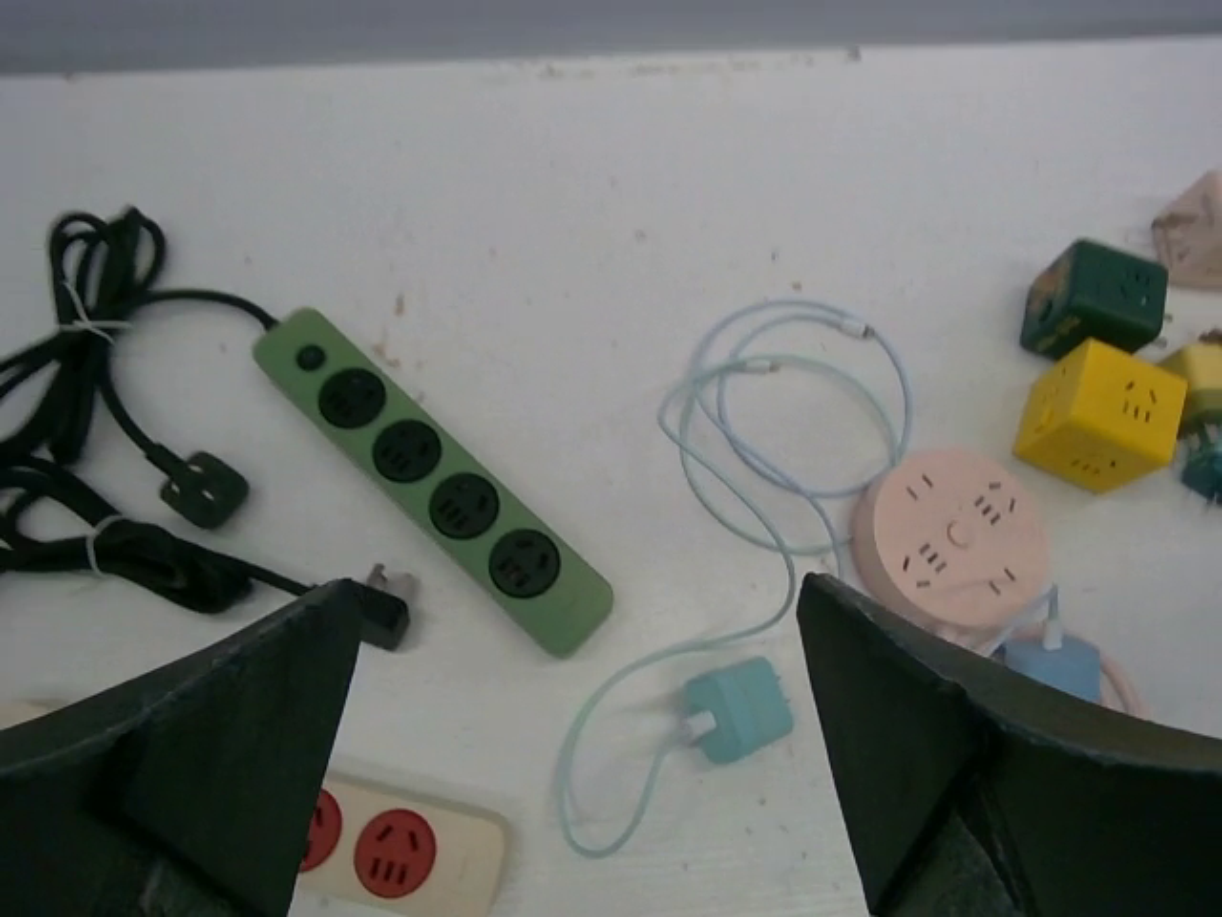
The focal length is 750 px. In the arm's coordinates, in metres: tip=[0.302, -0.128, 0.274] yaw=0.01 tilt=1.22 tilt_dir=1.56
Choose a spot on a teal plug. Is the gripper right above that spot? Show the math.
Teal plug: pixel (739, 715)
Going straight down, the gripper lands at: (579, 693)
Error right in the image ≈ 0.077 m
Error up in the image ≈ -0.013 m
Image right, in the arm's axes = (cos(yaw), sin(yaw)) = (cos(0.01), sin(0.01)) = (1.000, 0.010)
Image up, in the arm's axes = (-sin(yaw), cos(yaw)) = (-0.010, 1.000)
Move = error right × image right + error up × image up = 0.077 × (1.000, 0.010) + (-0.013) × (-0.010, 1.000) = (0.077, -0.012) m
Target = tip + move = (0.302, -0.128) + (0.077, -0.012) = (0.379, -0.140) m
Distance to move = √(0.077² + (-0.012)²) = 0.078 m
Lined up (within 0.02 m)? 0.078 ≥ 0.02, so no
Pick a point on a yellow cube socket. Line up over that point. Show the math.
Yellow cube socket: pixel (1100, 415)
Going straight down, the gripper lands at: (579, 693)
Error right in the image ≈ 0.281 m
Error up in the image ≈ 0.140 m
Image right, in the arm's axes = (cos(yaw), sin(yaw)) = (cos(0.01), sin(0.01)) = (1.000, 0.010)
Image up, in the arm's axes = (-sin(yaw), cos(yaw)) = (-0.010, 1.000)
Move = error right × image right + error up × image up = 0.281 × (1.000, 0.010) + 0.140 × (-0.010, 1.000) = (0.280, 0.143) m
Target = tip + move = (0.302, -0.128) + (0.280, 0.143) = (0.582, 0.015) m
Distance to move = √(0.280² + 0.143²) = 0.314 m
Lined up before moving (within 0.02 m)? 0.314 ≥ 0.02, so no
